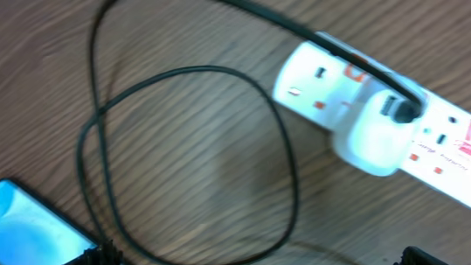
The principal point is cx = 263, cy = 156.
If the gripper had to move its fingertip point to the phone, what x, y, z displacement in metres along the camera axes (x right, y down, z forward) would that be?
(-0.207, 0.042, 0.161)

